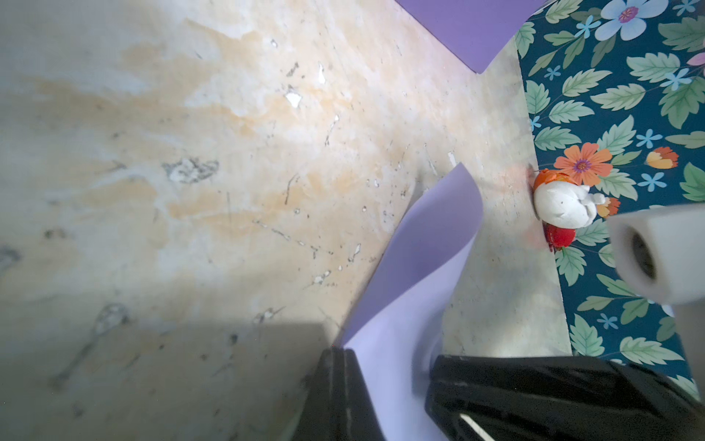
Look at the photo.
To be in line with the white-and-orange plush toy seen at (561,202), the fingertips should slide 32 cm right.
Depth-wise, along the approach, the white-and-orange plush toy seen at (561,202) lies in front of the fingers by 27 cm.
